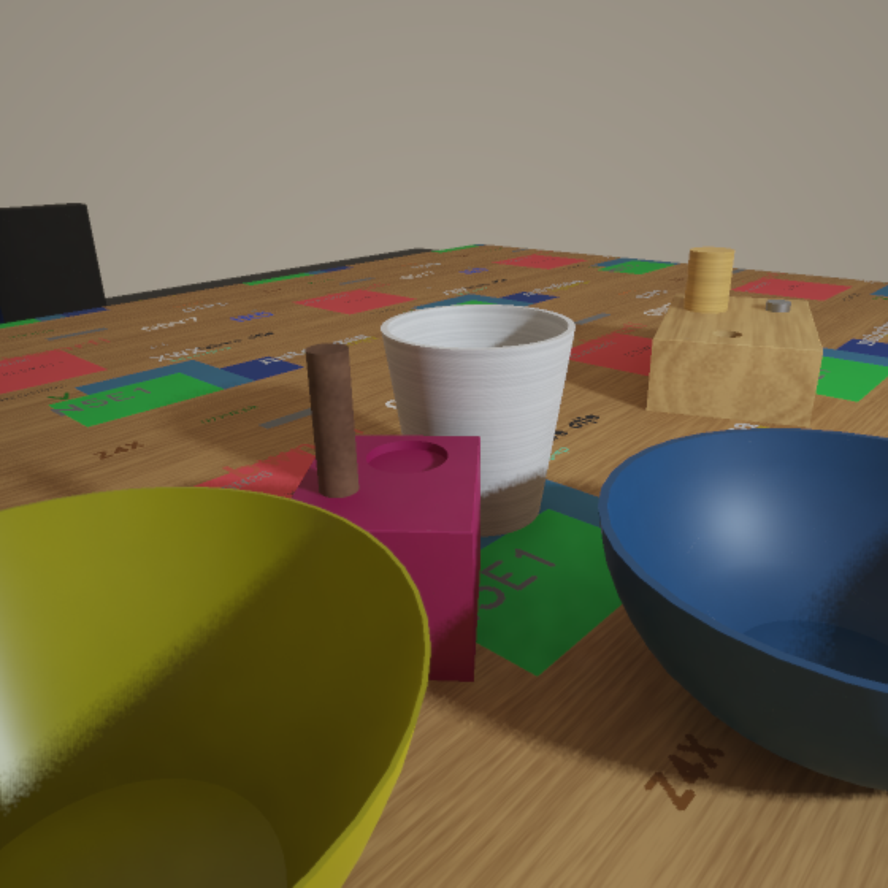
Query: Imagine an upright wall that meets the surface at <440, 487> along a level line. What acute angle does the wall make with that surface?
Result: 90 degrees.
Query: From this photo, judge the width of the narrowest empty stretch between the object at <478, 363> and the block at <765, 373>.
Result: 144 millimetres.
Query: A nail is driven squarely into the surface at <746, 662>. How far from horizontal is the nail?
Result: 10 degrees.
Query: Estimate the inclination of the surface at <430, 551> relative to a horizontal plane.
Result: 90 degrees.
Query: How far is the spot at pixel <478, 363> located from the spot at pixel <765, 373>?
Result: 252 millimetres.
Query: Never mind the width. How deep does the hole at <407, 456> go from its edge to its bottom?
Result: 4 millimetres.
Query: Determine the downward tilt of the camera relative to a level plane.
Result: 23 degrees.
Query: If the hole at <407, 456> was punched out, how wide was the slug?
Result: 33 millimetres.
